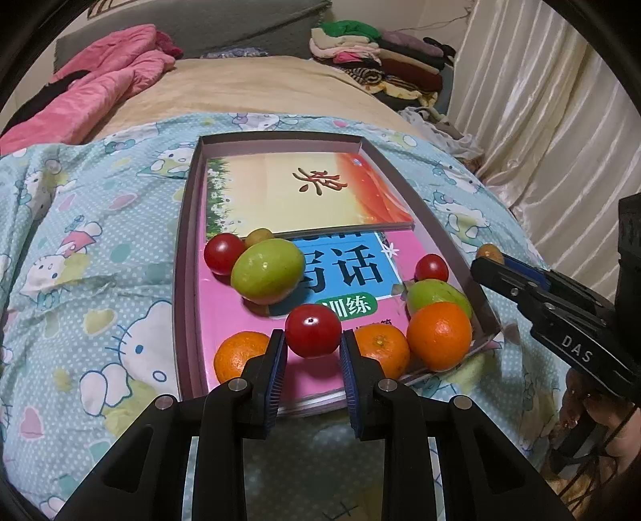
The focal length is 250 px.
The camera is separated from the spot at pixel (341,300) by 181mm.
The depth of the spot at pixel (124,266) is 155mm.
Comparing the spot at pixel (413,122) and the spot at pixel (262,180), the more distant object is the spot at pixel (413,122).
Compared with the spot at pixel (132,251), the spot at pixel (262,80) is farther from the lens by 415mm.
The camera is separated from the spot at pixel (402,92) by 1188mm.
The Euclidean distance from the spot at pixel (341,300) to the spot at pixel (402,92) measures 1635mm.
